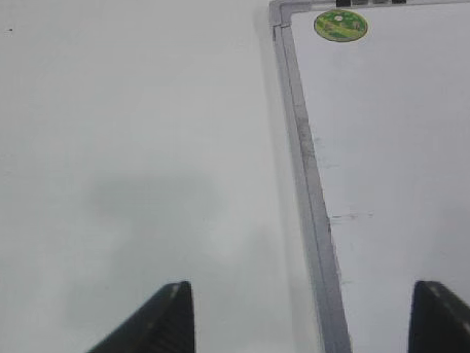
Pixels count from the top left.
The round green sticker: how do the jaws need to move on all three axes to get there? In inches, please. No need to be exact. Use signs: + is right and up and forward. 2, 2, 17
